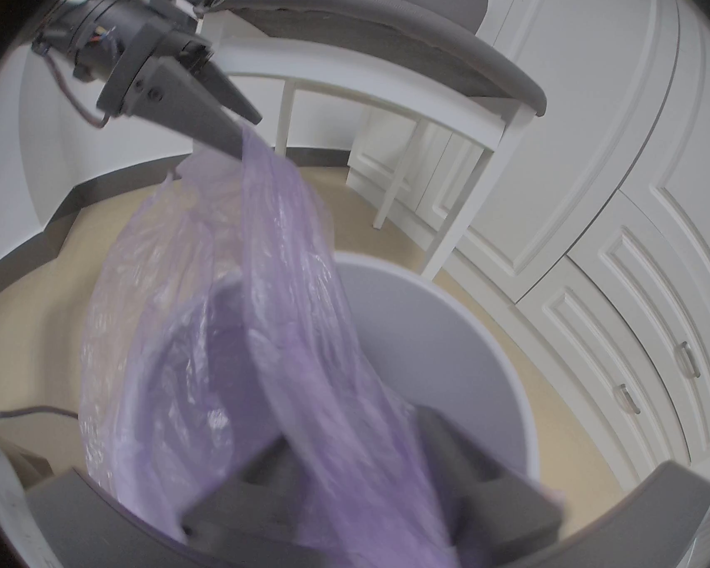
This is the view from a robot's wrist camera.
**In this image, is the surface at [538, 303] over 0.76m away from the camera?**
no

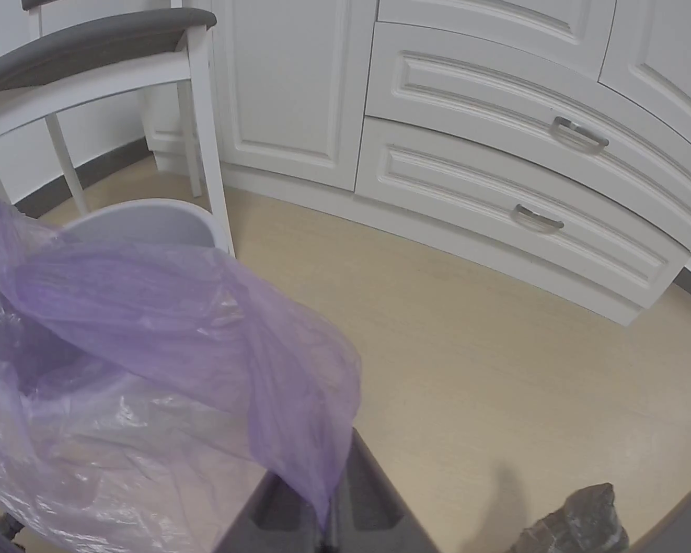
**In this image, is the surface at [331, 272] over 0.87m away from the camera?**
no

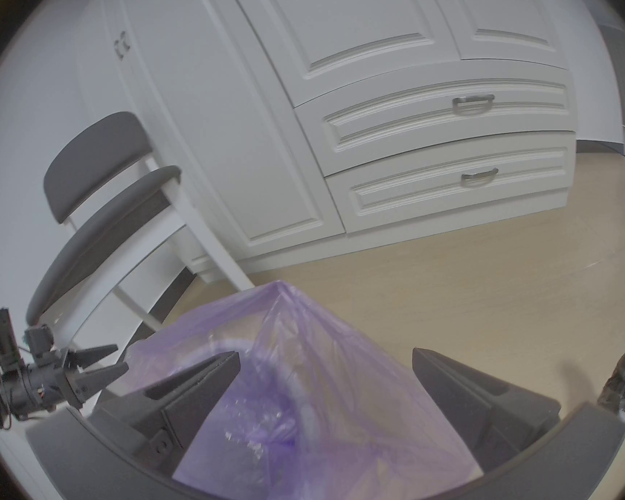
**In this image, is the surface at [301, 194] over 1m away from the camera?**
no

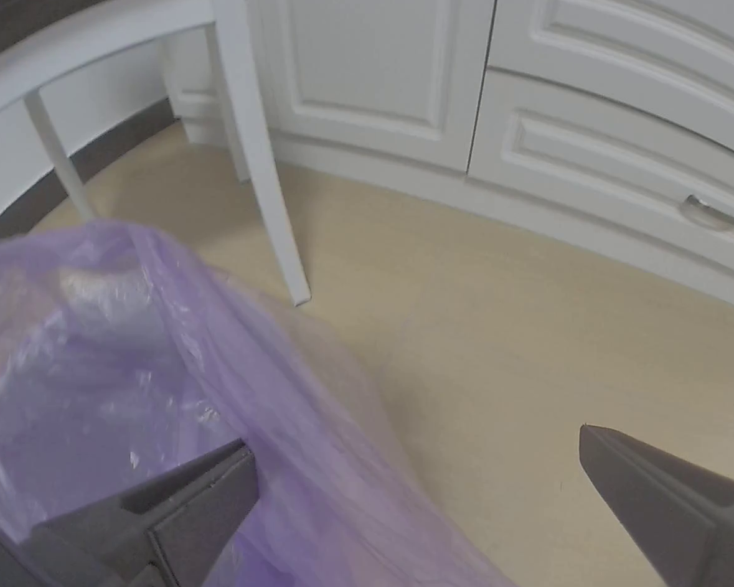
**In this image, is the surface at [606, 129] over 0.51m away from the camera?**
no

